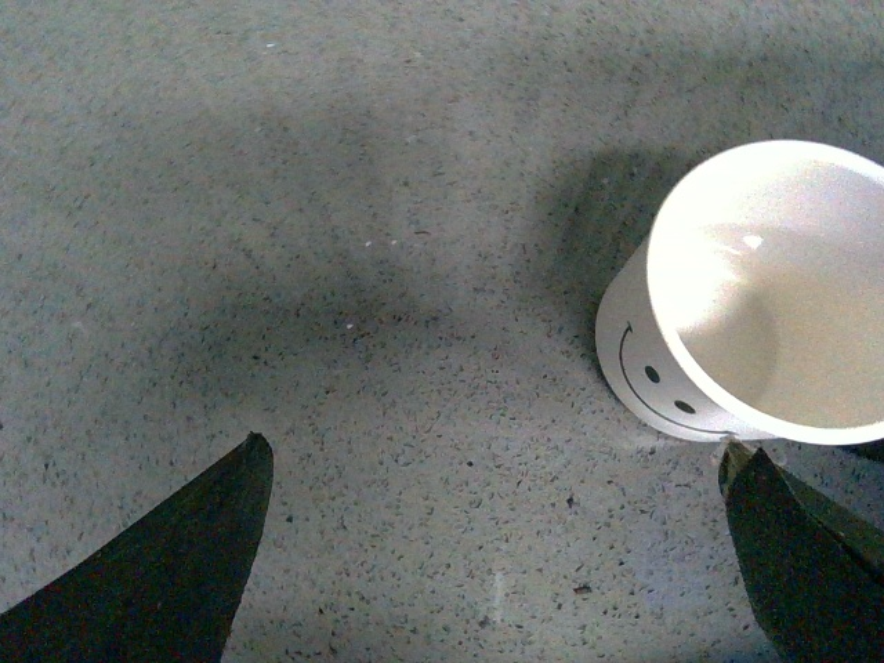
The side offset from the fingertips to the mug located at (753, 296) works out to 13.1 cm to the right.
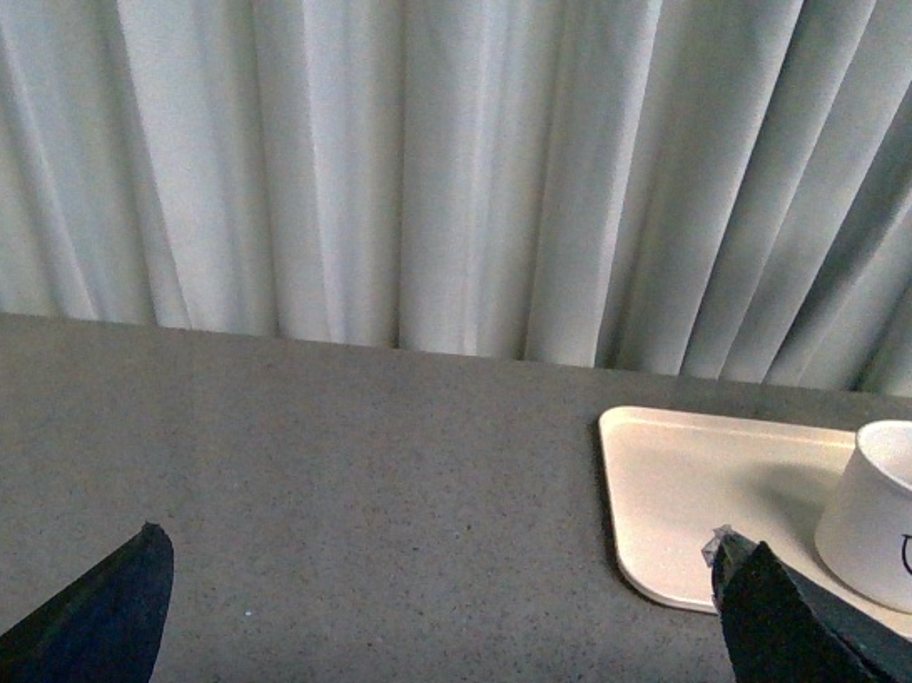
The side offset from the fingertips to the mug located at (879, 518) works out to 28.0 cm to the right.
